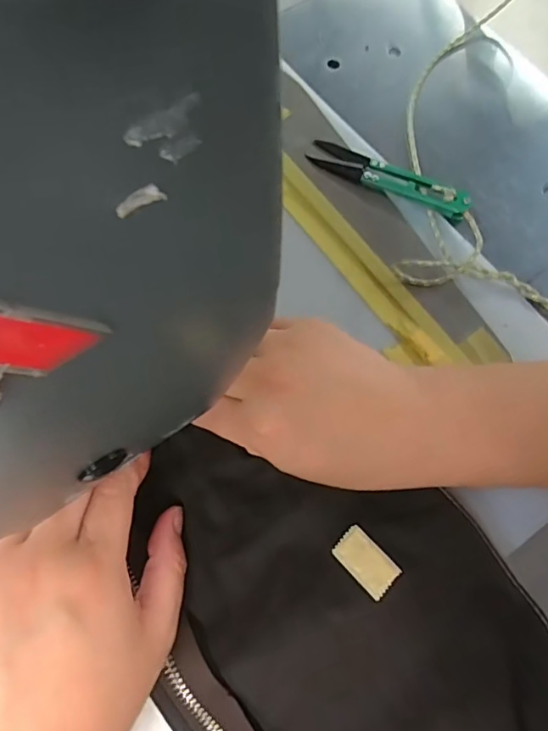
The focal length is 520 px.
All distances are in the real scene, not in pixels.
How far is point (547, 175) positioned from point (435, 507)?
23.8cm

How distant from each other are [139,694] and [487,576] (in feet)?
0.533

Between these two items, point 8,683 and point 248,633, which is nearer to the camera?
point 8,683

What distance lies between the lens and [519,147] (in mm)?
345

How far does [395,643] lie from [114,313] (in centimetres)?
19.7

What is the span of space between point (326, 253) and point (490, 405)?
134 mm

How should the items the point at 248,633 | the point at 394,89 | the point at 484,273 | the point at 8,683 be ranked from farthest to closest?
the point at 394,89
the point at 484,273
the point at 248,633
the point at 8,683

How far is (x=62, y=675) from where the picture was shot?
0.186 metres

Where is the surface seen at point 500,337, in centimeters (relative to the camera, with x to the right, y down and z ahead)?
(13.3, -1.7, 30.6)

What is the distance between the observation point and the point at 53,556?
0.198 metres

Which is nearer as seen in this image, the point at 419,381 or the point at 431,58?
the point at 419,381

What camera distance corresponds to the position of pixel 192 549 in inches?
9.93

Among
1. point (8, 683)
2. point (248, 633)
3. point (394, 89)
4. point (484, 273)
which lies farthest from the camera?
point (394, 89)

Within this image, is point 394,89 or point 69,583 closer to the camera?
point 69,583

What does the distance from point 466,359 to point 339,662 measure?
17.0 centimetres

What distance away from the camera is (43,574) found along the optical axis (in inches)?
7.67

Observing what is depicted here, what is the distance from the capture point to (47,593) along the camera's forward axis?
19.2 centimetres

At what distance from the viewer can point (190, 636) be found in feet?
0.759

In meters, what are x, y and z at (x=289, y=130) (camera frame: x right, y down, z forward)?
(0.010, -0.156, 0.346)

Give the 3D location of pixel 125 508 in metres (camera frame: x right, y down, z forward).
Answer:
(-0.064, 0.061, 0.224)

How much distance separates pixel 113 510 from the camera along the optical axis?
21.9 centimetres

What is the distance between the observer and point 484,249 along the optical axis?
0.324 m

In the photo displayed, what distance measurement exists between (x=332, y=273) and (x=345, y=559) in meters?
0.162
